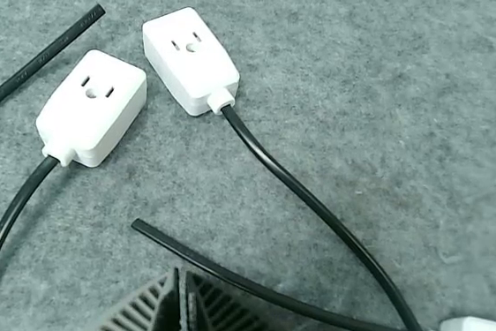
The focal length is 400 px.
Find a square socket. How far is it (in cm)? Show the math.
Location: (190, 57)
Opposite edges: (161, 17), (221, 107)
Size in pixels = sqrt((221 - 161)**2 + (107 - 17)**2) = 108 px
Actual size ~ 5.3 cm
Depth = focal length * actual size / size in pixels = 400 * 5.3 / 108 = 19.6 cm
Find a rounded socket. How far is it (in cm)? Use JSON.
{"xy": [93, 106], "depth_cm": 16.6}
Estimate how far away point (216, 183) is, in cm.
18.1
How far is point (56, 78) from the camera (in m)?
0.193
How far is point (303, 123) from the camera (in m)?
0.200
